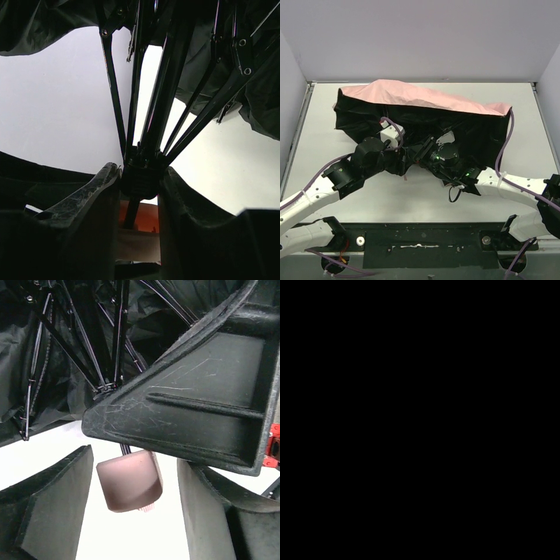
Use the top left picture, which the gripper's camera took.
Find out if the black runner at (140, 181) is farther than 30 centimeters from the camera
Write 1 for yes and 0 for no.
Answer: 0
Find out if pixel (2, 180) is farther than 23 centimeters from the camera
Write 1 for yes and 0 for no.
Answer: 0
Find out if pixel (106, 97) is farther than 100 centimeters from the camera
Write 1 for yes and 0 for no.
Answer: 0
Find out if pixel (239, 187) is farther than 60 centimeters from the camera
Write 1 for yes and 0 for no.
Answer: 0
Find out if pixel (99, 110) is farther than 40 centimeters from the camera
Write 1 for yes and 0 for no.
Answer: 1
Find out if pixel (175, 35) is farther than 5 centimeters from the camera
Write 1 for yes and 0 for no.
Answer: 1
